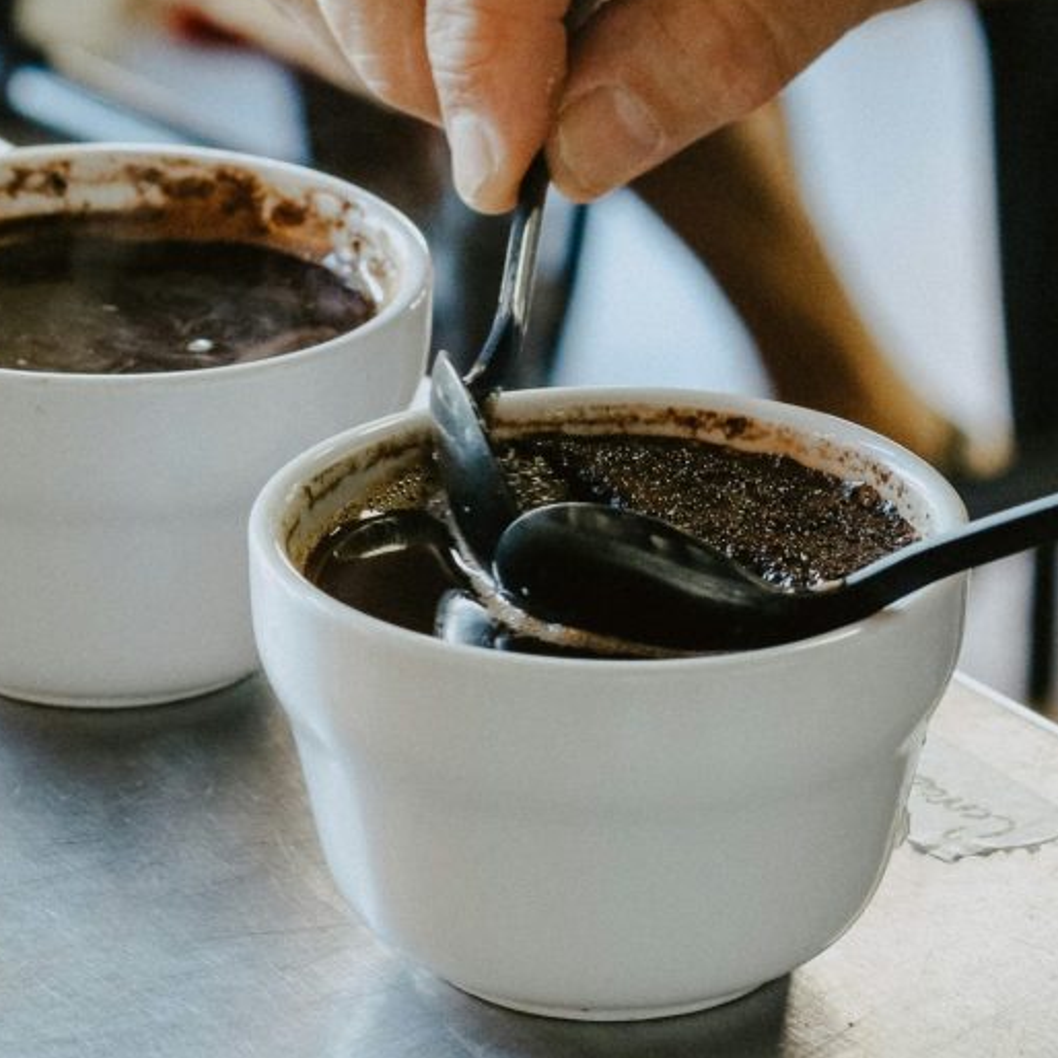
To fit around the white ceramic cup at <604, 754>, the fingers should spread 85 millimetres.
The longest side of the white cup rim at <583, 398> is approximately 101 millimetres.
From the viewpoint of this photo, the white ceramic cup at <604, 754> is 554 millimetres away.
